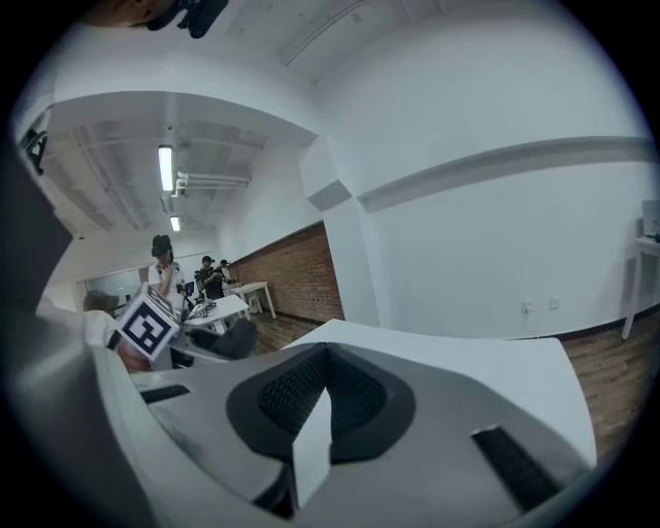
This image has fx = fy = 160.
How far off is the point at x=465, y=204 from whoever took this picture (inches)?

~32.2 in

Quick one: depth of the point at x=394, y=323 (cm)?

~134.6 cm

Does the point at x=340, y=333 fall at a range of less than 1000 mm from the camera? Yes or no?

yes

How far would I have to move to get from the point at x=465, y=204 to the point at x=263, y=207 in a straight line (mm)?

~2401 mm

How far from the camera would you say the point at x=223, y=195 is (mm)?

~2891 mm

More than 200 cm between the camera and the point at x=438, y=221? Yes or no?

no

